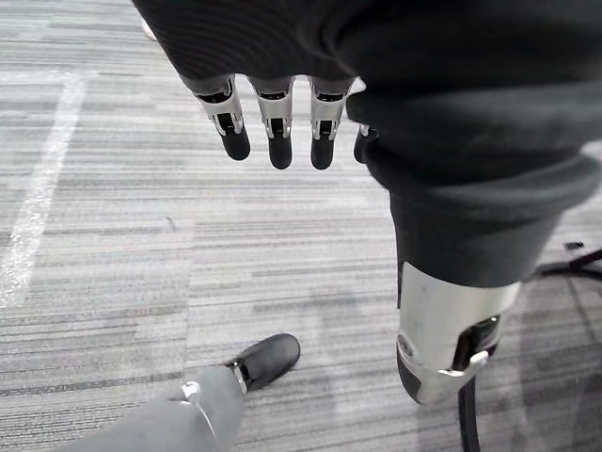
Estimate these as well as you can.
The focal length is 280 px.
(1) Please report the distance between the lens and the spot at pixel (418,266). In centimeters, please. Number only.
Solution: 8.7
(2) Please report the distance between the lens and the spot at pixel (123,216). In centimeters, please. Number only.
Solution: 59.1
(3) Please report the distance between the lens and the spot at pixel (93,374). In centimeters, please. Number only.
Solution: 46.8
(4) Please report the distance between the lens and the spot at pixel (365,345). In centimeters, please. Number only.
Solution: 53.7
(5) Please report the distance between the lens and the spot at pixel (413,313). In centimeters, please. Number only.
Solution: 10.0
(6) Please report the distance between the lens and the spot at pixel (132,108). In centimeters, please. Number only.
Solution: 72.6
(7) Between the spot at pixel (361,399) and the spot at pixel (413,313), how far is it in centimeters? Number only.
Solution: 48.2
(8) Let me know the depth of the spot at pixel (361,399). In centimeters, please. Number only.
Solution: 50.1
